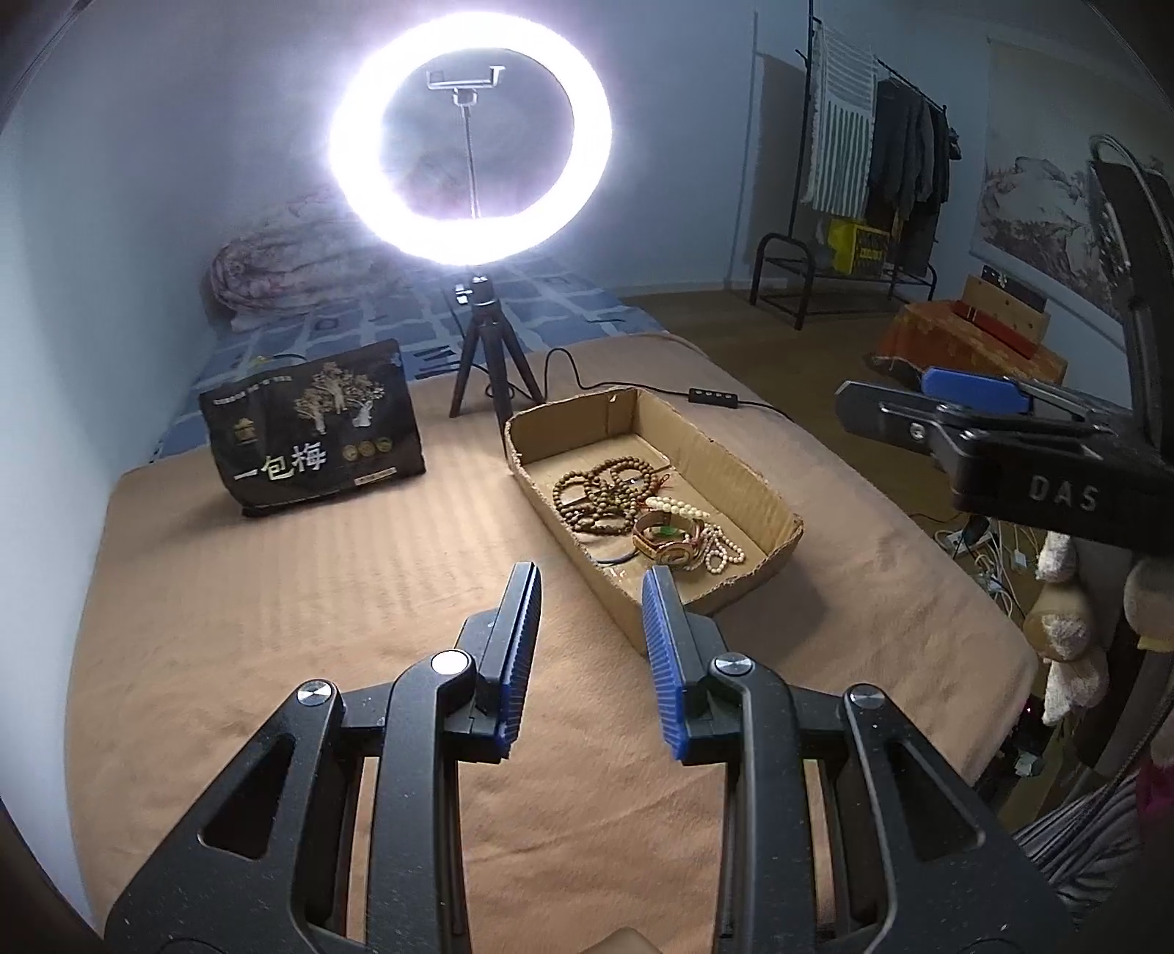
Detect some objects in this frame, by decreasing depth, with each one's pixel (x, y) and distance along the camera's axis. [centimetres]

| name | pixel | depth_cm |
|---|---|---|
| yellow box | [859, 249] | 177.5 |
| folded blanket | [312, 251] | 88.5 |
| cardboard box | [544, 442] | 48.5 |
| black tripod | [489, 326] | 45.7 |
| black snack bag | [283, 437] | 39.1 |
| white pearl bracelet | [720, 552] | 38.6 |
| ring light | [356, 132] | 28.1 |

